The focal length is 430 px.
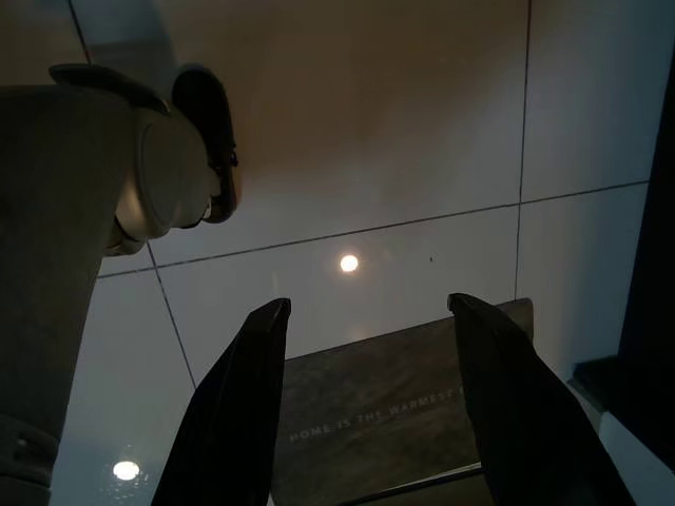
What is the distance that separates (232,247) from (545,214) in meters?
0.491

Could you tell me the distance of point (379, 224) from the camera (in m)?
0.641

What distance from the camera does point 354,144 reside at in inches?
23.33

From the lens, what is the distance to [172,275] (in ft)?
2.030

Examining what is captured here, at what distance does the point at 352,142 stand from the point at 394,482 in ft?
2.116

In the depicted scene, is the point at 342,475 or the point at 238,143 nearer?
the point at 238,143

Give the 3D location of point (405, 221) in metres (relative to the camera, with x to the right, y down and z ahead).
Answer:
(0.112, -0.037, 0.645)

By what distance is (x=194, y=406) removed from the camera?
73mm

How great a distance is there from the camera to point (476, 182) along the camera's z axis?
2.098 feet

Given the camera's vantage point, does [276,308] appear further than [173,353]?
No

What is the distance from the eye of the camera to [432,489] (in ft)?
2.727

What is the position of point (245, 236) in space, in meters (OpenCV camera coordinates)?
(-0.124, -0.014, 0.613)

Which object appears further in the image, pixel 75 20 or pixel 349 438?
pixel 349 438

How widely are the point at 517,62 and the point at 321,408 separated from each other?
24.54 inches

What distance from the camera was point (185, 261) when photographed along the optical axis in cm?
60.9

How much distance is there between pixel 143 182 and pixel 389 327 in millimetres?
553

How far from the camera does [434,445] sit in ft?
2.624
